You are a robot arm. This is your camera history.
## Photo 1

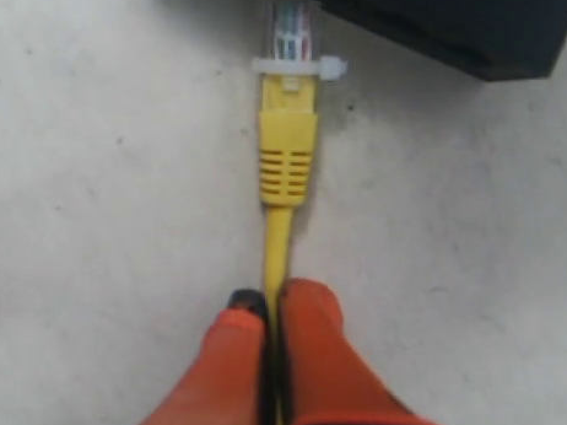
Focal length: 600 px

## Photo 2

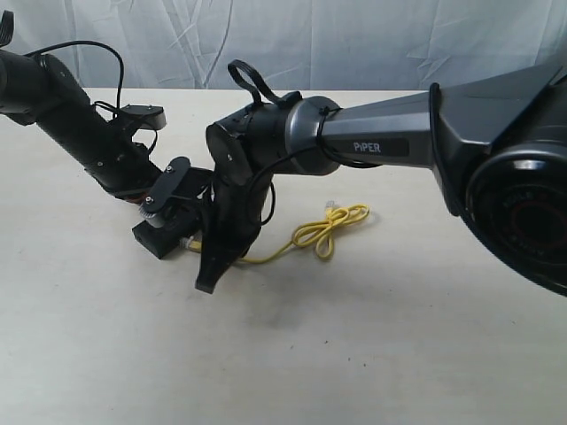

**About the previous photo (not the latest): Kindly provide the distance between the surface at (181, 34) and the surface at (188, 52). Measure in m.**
0.004 m

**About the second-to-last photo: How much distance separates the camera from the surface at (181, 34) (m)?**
0.121 m

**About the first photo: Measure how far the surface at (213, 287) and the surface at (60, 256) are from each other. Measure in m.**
0.032 m

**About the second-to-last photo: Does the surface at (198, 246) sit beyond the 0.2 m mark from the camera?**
no

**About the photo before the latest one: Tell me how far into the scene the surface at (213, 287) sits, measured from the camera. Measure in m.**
0.130 m

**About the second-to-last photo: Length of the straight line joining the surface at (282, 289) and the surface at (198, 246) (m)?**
0.022 m

